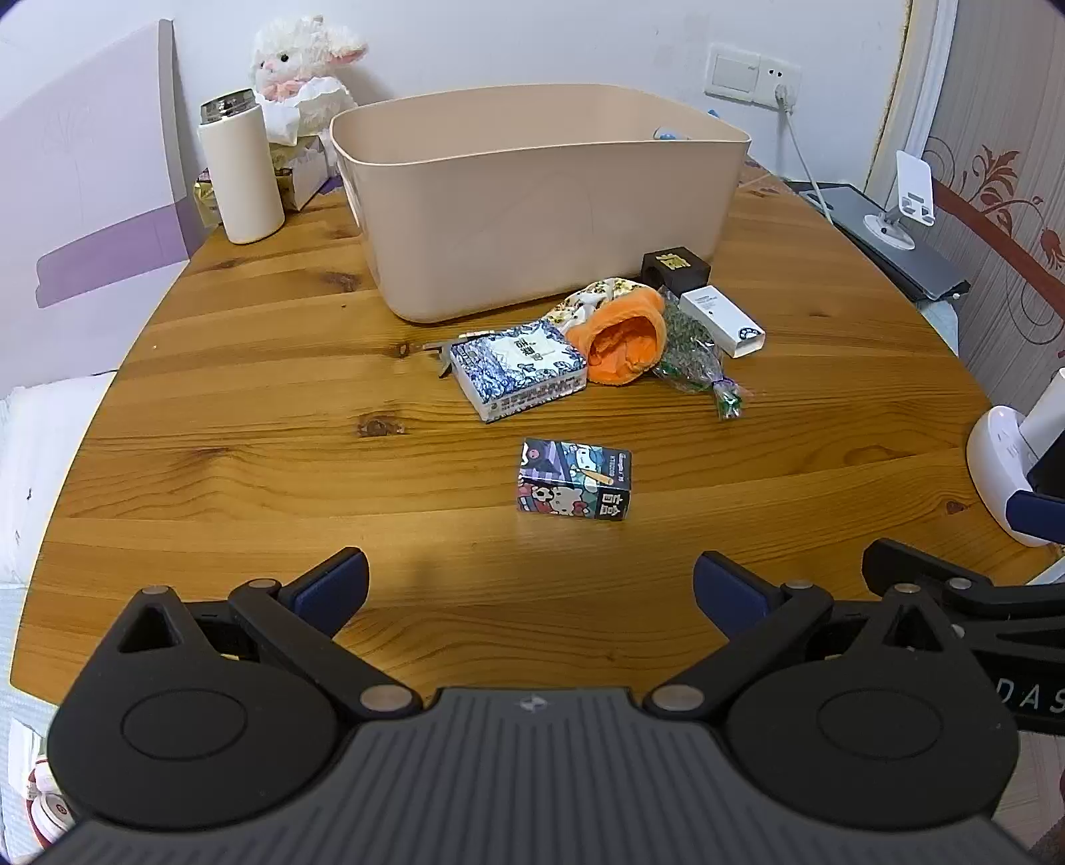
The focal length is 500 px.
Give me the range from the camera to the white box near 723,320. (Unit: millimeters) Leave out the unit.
313
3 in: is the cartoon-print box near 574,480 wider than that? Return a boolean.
False
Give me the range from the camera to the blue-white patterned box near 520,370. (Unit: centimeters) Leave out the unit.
26.2
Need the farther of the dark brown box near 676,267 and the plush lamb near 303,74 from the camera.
plush lamb
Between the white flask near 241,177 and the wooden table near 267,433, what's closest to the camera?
wooden table
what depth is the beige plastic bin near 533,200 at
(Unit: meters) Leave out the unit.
0.266
